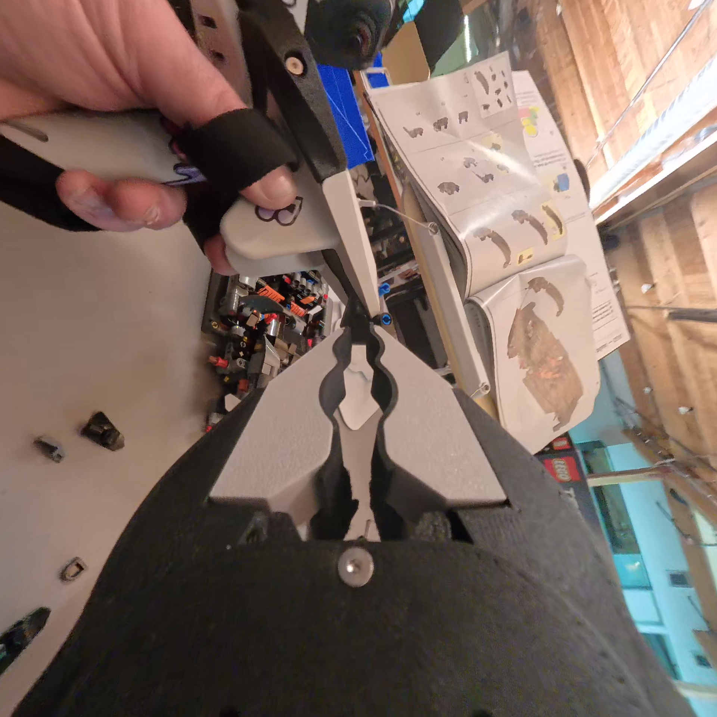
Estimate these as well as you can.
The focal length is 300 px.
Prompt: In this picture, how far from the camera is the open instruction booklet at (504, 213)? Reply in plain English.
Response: Relative to the camera, the open instruction booklet at (504, 213) sits at a depth of 35.8 cm.

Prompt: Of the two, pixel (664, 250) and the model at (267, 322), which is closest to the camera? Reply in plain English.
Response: The nearer to the camera, of pixel (664, 250) and the model at (267, 322), is the model at (267, 322).

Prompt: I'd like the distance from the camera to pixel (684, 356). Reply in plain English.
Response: The estimated depth of pixel (684, 356) from the camera is 437.2 cm.

